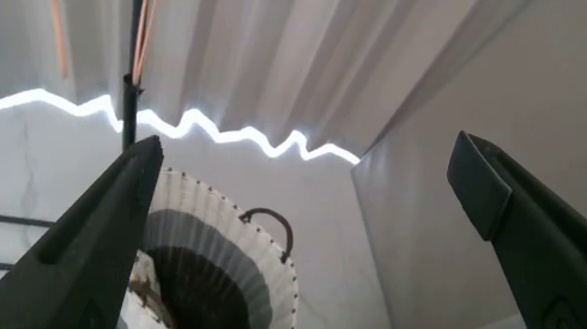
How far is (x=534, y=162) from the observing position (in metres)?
1.050

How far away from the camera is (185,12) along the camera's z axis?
1.118m

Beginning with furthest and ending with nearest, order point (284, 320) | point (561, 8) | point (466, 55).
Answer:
point (466, 55)
point (561, 8)
point (284, 320)

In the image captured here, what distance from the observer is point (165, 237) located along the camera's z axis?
1032mm

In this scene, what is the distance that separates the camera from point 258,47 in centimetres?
123.5

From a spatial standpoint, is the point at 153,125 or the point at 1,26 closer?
the point at 1,26

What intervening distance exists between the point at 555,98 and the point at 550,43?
16.3 cm

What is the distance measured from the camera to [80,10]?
108.9 centimetres

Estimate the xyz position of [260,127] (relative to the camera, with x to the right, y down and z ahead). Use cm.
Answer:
(-13.6, -15.2, 155.2)

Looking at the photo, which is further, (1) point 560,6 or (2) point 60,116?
(2) point 60,116

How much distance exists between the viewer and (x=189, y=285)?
110.7 centimetres

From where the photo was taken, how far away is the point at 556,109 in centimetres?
102.8

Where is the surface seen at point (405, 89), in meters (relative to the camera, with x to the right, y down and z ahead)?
(0.393, -0.269, 1.378)

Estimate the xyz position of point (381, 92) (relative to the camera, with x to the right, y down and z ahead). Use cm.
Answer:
(31.7, -26.4, 141.5)

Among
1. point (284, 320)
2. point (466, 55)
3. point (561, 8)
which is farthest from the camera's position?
point (466, 55)

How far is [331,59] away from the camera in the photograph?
1289 millimetres

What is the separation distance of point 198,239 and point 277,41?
2.175 feet

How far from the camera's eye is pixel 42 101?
1.319 meters

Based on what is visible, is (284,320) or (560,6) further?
(560,6)

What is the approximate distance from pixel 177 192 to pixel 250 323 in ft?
1.302

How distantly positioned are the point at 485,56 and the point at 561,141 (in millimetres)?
381

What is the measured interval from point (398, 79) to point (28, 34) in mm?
1218

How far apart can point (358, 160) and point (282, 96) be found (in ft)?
1.614
